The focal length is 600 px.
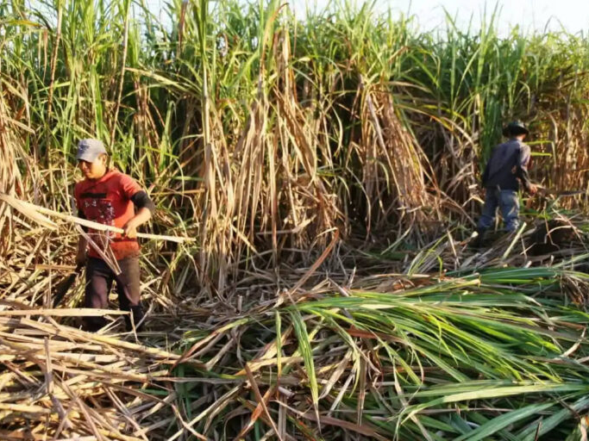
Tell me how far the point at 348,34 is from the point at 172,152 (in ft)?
4.61

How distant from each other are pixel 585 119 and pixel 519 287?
7.25 feet

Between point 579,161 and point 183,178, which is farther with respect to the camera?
point 579,161

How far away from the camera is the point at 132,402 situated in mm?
2069

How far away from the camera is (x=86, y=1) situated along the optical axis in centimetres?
305

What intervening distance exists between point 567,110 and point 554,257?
141 cm

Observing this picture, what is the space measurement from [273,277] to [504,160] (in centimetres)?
179

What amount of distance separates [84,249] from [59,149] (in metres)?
0.61

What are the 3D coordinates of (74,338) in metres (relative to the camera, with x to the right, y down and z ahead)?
(-0.82, 0.44, 2.23)

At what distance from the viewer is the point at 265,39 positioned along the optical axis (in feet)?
10.7

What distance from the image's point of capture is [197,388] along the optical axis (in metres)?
2.23

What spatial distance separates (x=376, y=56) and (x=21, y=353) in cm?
285

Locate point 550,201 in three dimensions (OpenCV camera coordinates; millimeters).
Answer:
(1779, -129, 4147)

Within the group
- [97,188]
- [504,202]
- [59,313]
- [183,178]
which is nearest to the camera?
[59,313]

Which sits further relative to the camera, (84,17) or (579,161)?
(579,161)

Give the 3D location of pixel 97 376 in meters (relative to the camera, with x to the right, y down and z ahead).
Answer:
(-0.67, 0.53, 2.03)

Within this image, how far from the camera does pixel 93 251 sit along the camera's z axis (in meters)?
2.75

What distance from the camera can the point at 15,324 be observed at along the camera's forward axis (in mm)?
2210

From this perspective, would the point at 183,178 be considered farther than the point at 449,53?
No

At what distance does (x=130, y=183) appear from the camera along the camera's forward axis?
9.07ft

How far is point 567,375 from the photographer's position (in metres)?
2.20

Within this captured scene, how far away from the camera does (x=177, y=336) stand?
257cm

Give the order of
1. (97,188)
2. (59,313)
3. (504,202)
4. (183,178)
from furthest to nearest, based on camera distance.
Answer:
(504,202) → (183,178) → (97,188) → (59,313)
